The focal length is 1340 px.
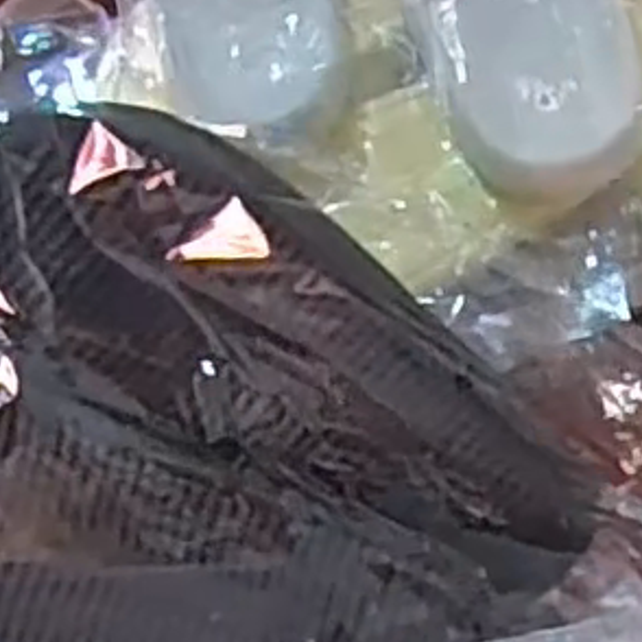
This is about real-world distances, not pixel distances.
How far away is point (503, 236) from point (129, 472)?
0.188 metres

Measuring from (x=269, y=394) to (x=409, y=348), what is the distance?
57mm

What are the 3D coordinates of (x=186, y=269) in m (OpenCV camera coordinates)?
(-0.050, -0.019, 0.506)

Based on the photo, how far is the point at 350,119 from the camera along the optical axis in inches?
23.31

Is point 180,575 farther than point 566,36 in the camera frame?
No

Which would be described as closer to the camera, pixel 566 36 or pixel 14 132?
pixel 14 132

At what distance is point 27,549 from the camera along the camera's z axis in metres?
0.535

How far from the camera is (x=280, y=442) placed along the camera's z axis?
1.707ft

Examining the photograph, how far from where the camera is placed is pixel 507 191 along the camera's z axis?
60.0cm

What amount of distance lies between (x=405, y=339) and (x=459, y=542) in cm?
8.1

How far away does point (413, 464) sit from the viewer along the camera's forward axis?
0.520 meters

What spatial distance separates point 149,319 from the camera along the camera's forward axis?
516 millimetres

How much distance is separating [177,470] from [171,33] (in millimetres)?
220

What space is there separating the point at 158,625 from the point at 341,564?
0.252 ft

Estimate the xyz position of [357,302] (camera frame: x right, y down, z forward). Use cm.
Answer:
(1.4, -0.7, 51.7)

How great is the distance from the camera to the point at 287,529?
1.709 feet

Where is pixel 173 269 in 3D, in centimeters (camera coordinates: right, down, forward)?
(-5.5, -1.9, 50.6)

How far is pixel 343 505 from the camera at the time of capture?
51.9 cm

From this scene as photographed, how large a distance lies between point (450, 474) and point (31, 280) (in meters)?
0.177

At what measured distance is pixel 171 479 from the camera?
1.724 ft

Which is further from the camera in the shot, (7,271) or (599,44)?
(599,44)
